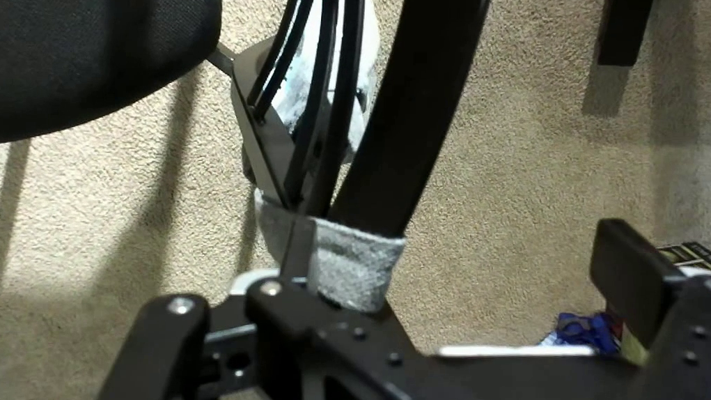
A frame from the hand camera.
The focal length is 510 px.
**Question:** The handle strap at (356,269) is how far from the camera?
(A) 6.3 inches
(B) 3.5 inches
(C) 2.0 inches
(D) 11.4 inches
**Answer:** (A)

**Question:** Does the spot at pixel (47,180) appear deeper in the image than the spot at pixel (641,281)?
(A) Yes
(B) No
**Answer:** (A)

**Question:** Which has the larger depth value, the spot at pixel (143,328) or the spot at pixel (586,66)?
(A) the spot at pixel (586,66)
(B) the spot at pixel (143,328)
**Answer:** (A)

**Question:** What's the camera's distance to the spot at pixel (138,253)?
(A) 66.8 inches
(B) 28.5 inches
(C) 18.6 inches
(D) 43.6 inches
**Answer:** (D)

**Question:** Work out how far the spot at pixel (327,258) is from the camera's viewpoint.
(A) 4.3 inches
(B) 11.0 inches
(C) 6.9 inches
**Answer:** (C)

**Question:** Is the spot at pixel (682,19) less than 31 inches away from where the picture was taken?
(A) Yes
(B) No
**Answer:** (B)

